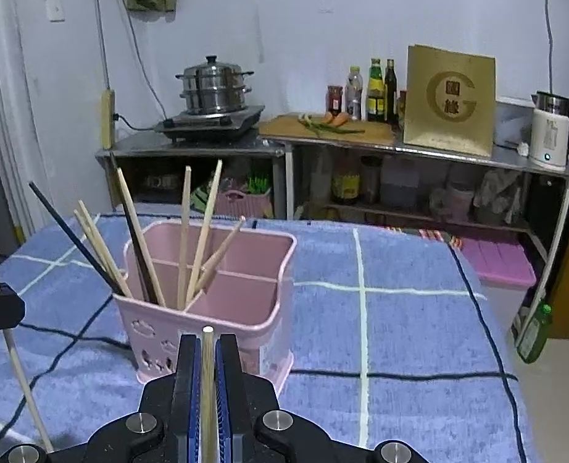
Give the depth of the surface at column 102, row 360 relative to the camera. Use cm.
36.1 centimetres
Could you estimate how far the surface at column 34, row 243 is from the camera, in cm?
61.1 centimetres
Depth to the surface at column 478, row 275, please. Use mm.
1214 millimetres
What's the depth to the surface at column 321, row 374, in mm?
363 millimetres
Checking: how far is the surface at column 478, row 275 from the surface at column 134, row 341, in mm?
1218 millimetres
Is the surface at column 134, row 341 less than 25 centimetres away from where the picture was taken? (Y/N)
N
